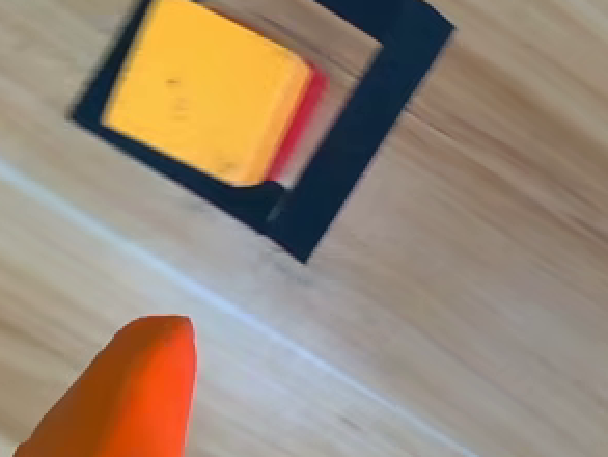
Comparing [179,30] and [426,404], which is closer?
[179,30]

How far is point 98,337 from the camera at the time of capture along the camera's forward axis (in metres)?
0.315

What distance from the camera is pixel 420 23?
0.972 ft

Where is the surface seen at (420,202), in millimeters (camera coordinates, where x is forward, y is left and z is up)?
(300, -43, 9)

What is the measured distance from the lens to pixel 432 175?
11.79 inches

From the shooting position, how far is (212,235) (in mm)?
309

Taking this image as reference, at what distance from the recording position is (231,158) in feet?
0.739

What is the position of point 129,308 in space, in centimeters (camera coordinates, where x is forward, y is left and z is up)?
(31.3, 6.5, -3.0)

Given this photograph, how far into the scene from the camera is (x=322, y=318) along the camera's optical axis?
307 mm

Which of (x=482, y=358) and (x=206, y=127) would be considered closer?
(x=206, y=127)

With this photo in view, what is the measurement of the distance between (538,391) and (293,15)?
166 millimetres

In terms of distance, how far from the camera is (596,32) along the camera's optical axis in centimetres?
29.0

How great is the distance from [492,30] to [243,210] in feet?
0.367

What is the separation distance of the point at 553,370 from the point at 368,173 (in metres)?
0.103

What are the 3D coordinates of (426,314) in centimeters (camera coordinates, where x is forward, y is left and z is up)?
(30.3, -4.6, -3.2)

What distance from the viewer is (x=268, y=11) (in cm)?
30.1

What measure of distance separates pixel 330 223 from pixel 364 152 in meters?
0.029

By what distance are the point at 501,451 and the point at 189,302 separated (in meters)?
0.132

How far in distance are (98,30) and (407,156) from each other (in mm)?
120

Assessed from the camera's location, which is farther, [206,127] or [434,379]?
[434,379]

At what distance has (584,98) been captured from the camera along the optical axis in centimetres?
29.2
